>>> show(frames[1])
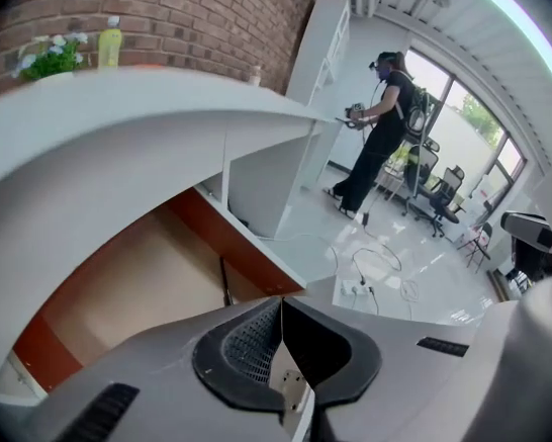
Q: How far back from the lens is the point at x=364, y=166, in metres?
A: 1.122 m or so.
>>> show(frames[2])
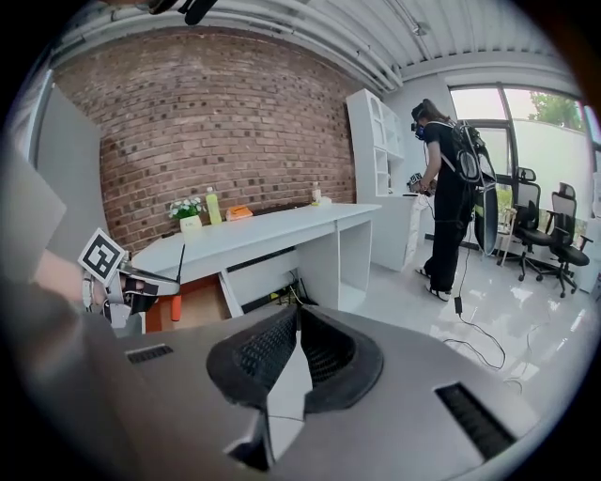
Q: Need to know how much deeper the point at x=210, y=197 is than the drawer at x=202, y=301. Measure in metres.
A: Estimated 0.288 m.
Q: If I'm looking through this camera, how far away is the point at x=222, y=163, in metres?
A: The camera is 0.787 m from the point at x=222, y=163.
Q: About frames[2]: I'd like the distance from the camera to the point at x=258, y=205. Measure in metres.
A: Estimated at 0.987 m.
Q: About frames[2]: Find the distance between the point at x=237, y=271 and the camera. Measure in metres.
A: Approximately 0.838 m.
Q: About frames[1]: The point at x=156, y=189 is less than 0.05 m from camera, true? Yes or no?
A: no
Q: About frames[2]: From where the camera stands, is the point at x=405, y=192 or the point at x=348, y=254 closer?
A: It's the point at x=348, y=254.
